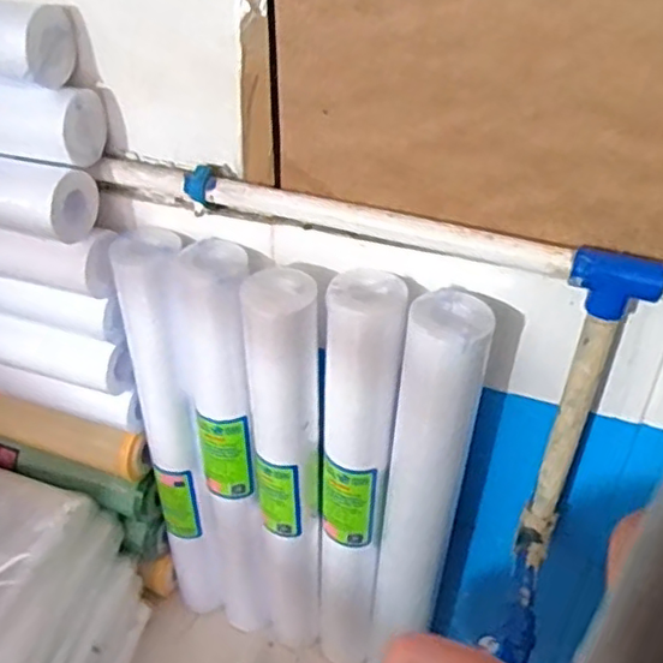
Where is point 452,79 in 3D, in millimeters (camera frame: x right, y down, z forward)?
(78, -164, 486)

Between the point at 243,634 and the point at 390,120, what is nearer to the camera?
the point at 390,120

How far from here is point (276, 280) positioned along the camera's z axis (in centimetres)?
57.5

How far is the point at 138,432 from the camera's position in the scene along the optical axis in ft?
2.464

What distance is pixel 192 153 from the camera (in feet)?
1.985

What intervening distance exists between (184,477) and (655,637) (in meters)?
0.637

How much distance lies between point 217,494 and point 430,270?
0.329 m

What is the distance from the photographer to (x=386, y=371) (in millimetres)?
589

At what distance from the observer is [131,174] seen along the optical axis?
61.2 cm

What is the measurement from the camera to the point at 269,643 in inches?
34.34

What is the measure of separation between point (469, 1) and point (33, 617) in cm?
64.9

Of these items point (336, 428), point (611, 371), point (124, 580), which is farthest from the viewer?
point (124, 580)

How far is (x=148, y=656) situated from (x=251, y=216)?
1.876 ft

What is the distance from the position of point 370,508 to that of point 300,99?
0.367 metres

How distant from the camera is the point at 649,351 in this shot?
0.560m

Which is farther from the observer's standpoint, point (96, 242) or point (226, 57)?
point (96, 242)

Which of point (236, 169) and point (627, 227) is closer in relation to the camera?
point (627, 227)

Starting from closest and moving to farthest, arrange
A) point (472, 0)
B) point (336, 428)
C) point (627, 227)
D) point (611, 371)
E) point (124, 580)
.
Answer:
point (472, 0) < point (627, 227) < point (611, 371) < point (336, 428) < point (124, 580)

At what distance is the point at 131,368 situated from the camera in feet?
2.305

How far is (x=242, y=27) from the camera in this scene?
0.508 metres

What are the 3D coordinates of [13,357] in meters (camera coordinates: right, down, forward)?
(-0.347, 0.028, 0.782)

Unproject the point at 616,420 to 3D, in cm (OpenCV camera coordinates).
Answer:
(21.9, 6.9, 60.0)

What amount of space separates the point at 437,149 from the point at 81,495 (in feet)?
1.769
